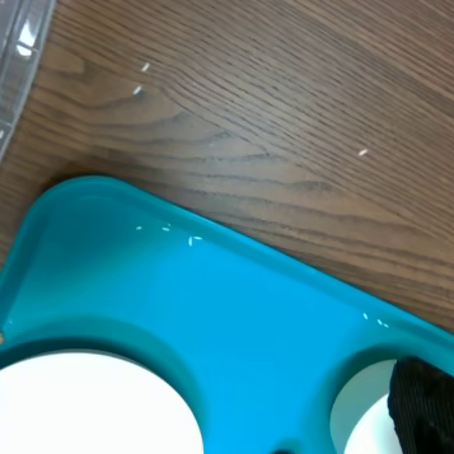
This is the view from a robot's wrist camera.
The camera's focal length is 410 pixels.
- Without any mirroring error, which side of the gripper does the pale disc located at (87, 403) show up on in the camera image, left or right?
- Left
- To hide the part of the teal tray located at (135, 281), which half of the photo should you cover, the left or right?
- Left
